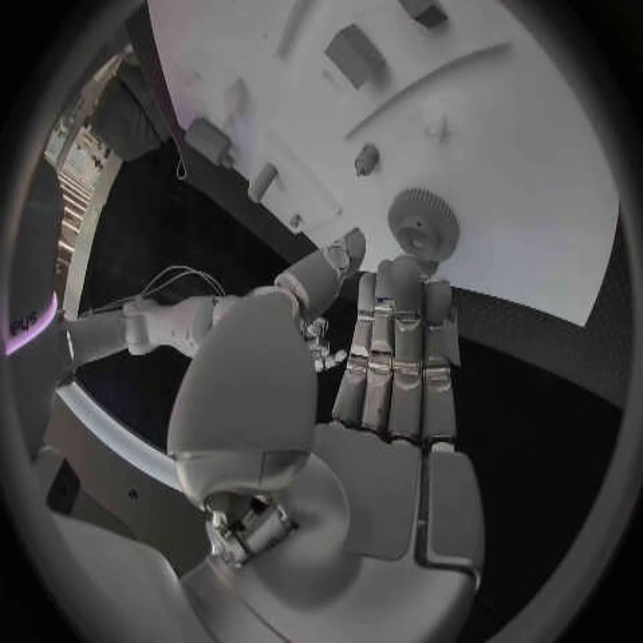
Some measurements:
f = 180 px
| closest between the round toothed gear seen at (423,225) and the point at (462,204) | point at (462,204) |
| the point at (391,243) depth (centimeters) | 19.3 |
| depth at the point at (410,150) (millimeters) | 90 |
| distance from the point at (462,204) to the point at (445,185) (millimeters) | 17 |
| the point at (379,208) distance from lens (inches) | 6.2 |
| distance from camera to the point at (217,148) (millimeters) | 165 |
